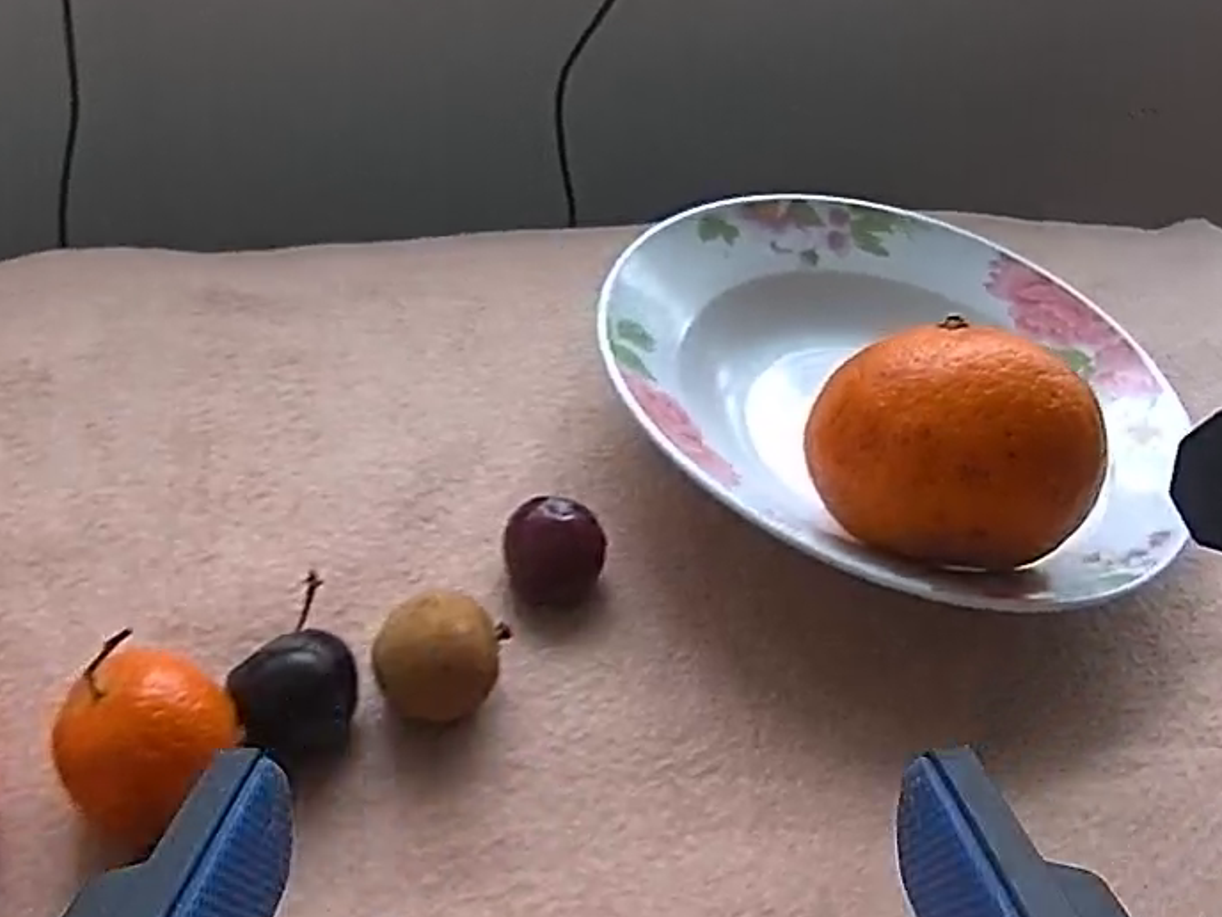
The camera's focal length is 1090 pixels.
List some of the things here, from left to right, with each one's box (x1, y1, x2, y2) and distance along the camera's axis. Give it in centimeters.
orange fruit: [52, 633, 242, 851], 17.8 cm
brown round fruit: [369, 590, 510, 723], 21.4 cm
white floral plate: [597, 195, 1188, 611], 32.6 cm
orange fruit: [805, 316, 1108, 570], 22.5 cm

